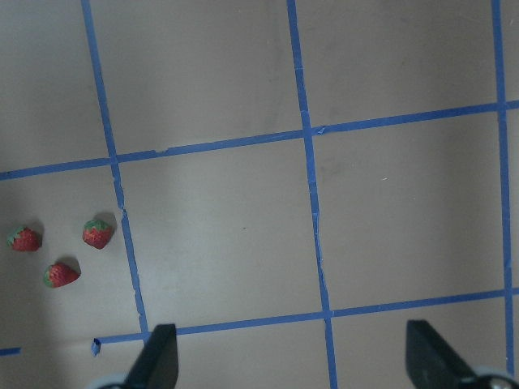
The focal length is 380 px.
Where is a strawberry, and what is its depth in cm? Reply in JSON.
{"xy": [24, 239], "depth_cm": 46.1}
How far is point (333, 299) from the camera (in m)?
0.489
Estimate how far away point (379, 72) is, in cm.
44.8
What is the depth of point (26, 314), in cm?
50.2
